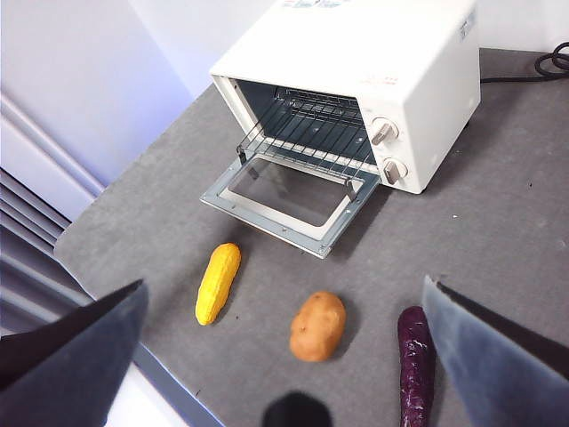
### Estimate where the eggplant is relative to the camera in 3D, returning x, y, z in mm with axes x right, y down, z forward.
(137, 168, 443)

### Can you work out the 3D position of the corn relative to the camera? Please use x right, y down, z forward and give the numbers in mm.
(-113, 111, 615)

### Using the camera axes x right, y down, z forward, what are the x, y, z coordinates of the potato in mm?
(32, 140, 494)

